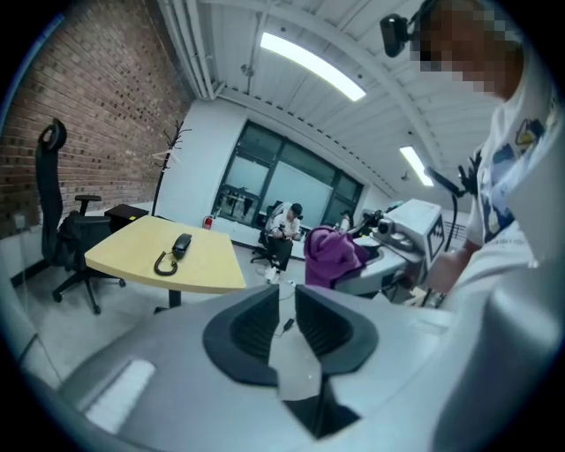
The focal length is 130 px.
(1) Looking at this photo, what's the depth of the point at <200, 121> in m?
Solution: The depth is 1.91 metres.
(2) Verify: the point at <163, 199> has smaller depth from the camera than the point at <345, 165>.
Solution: yep
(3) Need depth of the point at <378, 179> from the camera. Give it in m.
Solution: About 3.18 metres.
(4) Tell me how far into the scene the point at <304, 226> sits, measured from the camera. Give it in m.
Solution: 3.28 metres from the camera.
